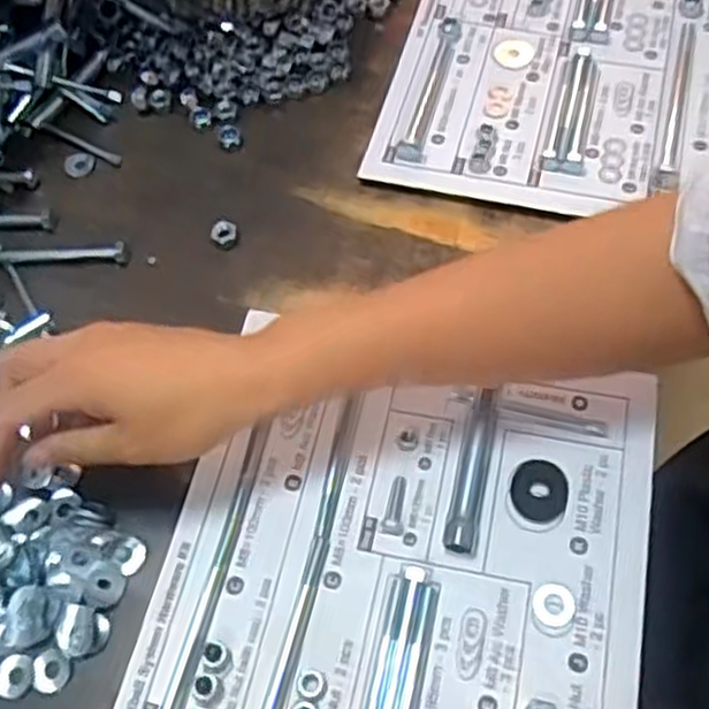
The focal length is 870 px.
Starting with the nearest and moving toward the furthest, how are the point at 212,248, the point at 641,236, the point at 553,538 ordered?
the point at 641,236, the point at 553,538, the point at 212,248

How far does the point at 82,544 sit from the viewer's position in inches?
18.00

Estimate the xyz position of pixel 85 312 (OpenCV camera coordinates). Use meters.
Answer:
(-0.168, -0.028, 0.550)

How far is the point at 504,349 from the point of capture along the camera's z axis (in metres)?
0.403

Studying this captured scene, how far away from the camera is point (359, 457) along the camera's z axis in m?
0.477

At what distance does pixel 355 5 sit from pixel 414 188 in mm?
178

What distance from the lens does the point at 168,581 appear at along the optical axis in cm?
45.5

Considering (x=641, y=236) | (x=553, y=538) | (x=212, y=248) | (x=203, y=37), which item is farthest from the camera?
(x=203, y=37)

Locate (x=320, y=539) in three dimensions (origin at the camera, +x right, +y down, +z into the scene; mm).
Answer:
(-17, 95, 457)

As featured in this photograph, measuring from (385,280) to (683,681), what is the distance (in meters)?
0.275

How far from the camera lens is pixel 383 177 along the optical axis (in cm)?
56.6

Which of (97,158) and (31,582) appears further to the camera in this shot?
(97,158)

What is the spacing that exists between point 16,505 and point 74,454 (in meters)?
0.081

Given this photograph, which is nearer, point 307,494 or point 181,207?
point 307,494

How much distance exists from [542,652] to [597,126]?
342 millimetres

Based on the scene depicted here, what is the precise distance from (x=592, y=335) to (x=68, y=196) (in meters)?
0.370

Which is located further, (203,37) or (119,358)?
(203,37)

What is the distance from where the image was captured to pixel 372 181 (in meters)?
0.568

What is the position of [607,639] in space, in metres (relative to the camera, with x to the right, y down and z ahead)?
(0.123, 0.137, 0.422)

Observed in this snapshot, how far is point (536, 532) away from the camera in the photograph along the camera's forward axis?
17.63 inches

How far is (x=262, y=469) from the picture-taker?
0.478m

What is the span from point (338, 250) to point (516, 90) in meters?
0.180

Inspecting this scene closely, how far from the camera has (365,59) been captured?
0.625 metres
